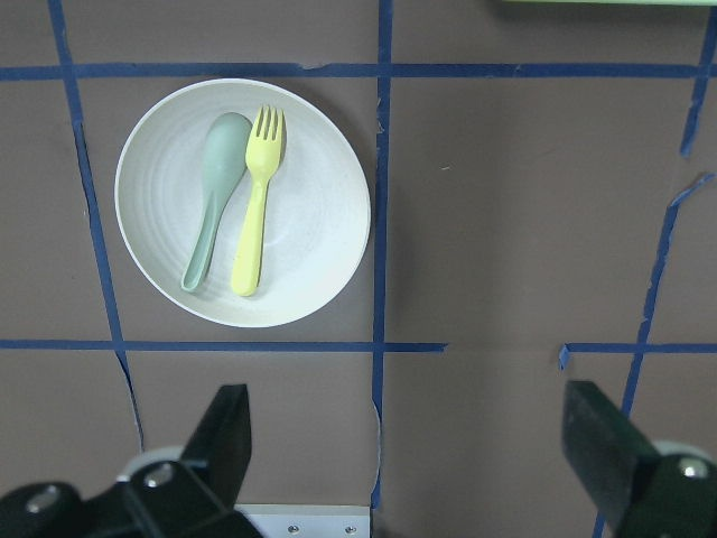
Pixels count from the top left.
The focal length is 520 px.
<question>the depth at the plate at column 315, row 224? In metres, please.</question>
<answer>The depth is 0.431 metres.</answer>
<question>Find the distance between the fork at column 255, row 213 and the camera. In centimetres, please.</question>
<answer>It's roughly 41.9 centimetres from the lens.</answer>
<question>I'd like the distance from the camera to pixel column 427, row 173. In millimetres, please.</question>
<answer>Maybe 419 millimetres.</answer>
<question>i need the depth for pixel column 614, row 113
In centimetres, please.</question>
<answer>About 40.0 centimetres from the camera.</answer>
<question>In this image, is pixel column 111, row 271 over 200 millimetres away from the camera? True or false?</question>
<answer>True.</answer>
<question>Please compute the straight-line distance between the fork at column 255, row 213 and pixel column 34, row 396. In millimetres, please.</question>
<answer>About 297 millimetres, straight-line.</answer>
